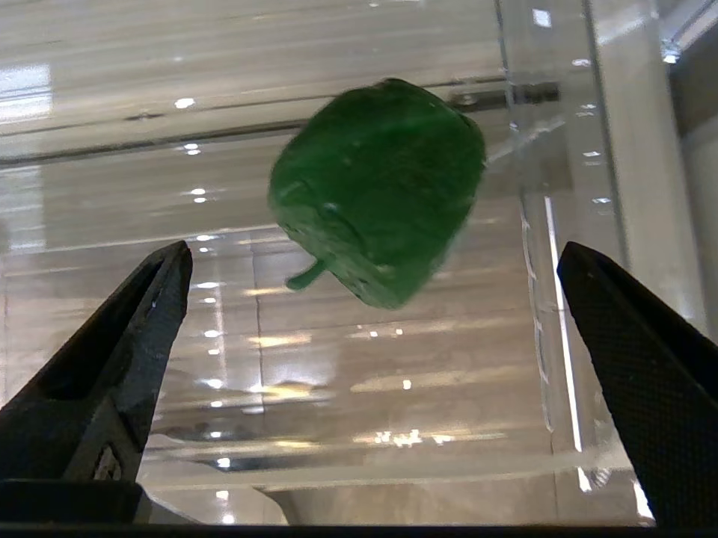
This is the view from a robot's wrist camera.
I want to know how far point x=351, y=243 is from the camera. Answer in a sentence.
Point x=351, y=243 has a depth from the camera of 6.2 inches.
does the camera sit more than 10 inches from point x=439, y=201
Nope
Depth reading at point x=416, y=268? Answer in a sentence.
The image puts point x=416, y=268 at a depth of 6.4 inches.
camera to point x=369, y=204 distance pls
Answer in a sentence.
In camera coordinates, point x=369, y=204 has a depth of 6.2 inches.
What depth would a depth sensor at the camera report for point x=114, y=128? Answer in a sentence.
The camera is separated from point x=114, y=128 by 11.2 inches.
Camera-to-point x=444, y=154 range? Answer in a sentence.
The camera sees point x=444, y=154 at a depth of 6.5 inches.
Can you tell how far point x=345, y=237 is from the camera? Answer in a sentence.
Looking through the camera, point x=345, y=237 is about 6.2 inches away.
